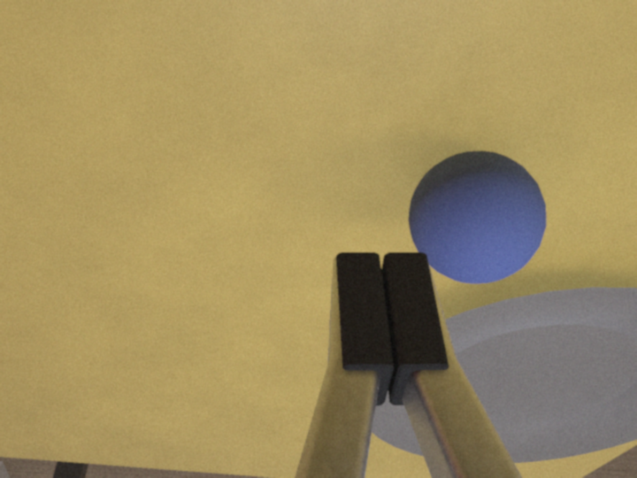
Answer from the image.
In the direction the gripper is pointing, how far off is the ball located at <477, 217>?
Around 2.6in forward.
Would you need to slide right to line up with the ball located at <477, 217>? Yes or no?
Yes
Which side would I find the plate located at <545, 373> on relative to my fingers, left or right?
My answer: right.
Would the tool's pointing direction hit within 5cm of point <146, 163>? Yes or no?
No
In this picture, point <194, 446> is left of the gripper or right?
Left!
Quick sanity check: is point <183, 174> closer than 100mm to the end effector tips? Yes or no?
No
